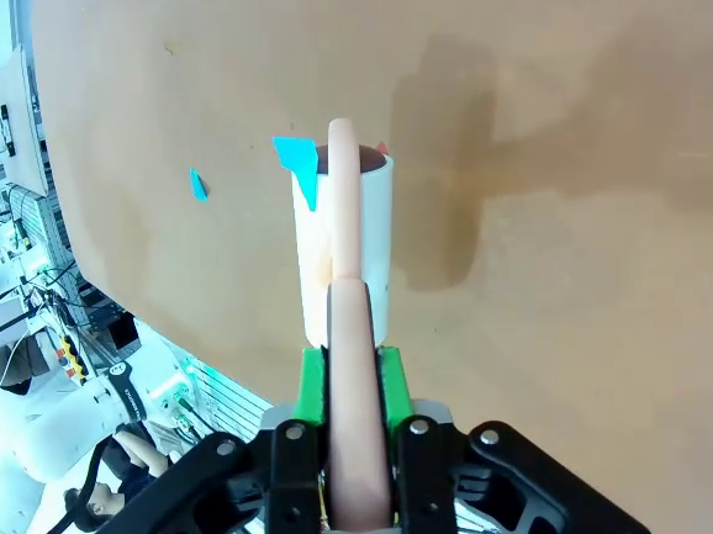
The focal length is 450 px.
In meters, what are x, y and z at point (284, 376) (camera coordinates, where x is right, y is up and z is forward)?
(-0.073, -0.110, 0.437)

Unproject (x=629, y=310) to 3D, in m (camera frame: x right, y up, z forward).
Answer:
(0.144, -0.022, 0.204)

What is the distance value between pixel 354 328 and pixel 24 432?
0.787 metres

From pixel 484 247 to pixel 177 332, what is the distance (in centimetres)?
46.2

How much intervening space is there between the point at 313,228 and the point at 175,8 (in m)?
0.300

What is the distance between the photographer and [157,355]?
2.642ft

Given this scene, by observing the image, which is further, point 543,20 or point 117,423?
point 117,423

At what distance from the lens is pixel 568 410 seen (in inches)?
9.78

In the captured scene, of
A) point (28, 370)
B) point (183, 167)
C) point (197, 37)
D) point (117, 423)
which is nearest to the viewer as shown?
point (197, 37)

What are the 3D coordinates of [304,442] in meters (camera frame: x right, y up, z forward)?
(-0.013, -0.043, 0.103)

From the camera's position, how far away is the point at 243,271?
1.344 feet

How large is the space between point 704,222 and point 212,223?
0.391 m

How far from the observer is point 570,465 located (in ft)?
0.856

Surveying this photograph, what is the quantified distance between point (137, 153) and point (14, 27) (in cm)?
498.0

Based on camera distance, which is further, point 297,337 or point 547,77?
point 297,337

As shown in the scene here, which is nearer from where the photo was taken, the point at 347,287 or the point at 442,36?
the point at 347,287

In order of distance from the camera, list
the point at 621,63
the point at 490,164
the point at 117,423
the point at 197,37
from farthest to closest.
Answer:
the point at 117,423 > the point at 197,37 > the point at 490,164 > the point at 621,63

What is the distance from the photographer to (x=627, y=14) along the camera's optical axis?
15.1 centimetres

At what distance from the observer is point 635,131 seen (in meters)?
0.171

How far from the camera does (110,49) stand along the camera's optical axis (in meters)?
0.438

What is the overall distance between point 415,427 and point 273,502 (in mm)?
41

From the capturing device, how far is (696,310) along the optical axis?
17.9 centimetres

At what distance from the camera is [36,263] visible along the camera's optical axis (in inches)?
59.01
